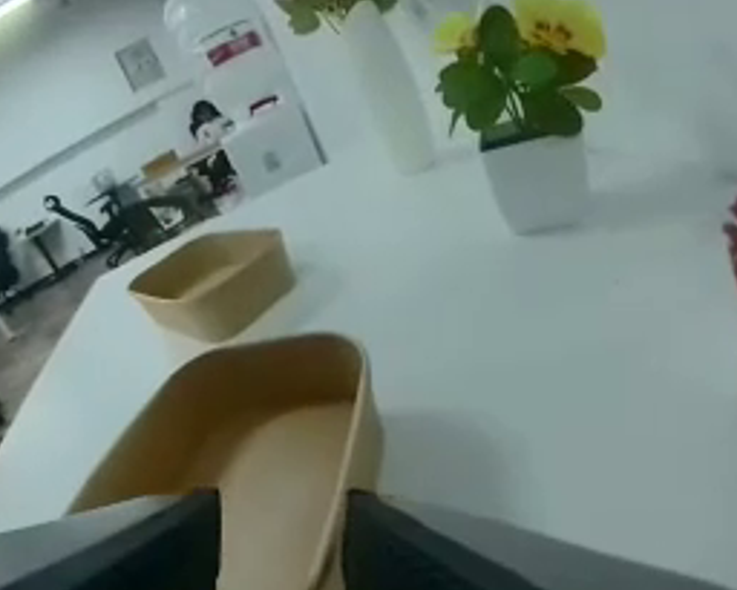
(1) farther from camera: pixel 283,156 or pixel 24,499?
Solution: pixel 283,156
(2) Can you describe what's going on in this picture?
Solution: A gripper's two dark-tipped fingers are at one wall of an open tan container on a white table, with a similar container farther back. A white pot of yellow flowers and a tall white vase stand nearby. In the blurry background there is an office-like room with a black chair and desks.
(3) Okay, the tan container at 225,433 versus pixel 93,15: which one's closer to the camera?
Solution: the tan container at 225,433
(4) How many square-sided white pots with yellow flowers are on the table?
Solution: There is one white pot with yellow flowers.
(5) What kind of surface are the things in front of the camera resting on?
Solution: They are resting on a smooth white tabletop.
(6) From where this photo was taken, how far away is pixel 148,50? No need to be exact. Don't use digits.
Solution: fourteen feet
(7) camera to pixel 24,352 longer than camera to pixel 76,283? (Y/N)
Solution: N
